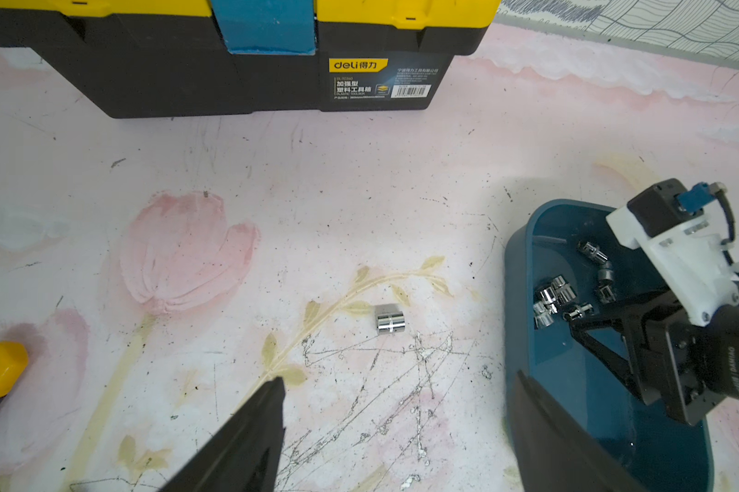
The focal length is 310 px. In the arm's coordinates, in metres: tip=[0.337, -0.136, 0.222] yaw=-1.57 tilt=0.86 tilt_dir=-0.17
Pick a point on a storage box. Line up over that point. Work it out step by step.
Storage box: pixel (174, 34)
Spot straight below the gripper: (355, 367)
Offset right in the image: about -0.143 m
Offset up in the image: about 0.204 m
Image right, in the arm's axes = (cos(yaw), sin(yaw)) = (cos(-1.57), sin(-1.57)) = (0.001, -1.000)
Image up, in the arm's axes = (-sin(yaw), cos(yaw)) = (1.000, 0.001)
Move = offset right * image right + offset up * image up = -0.143 * (0.001, -1.000) + 0.204 * (1.000, 0.001) = (0.204, 0.143) m
New position = tip + move = (0.337, -0.136) + (0.204, 0.143) = (0.541, 0.007) m
Distance to move = sqrt(0.204^2 + 0.143^2) = 0.249 m
Lined up before moving (within 0.02 m)? 0.249 >= 0.02, so no
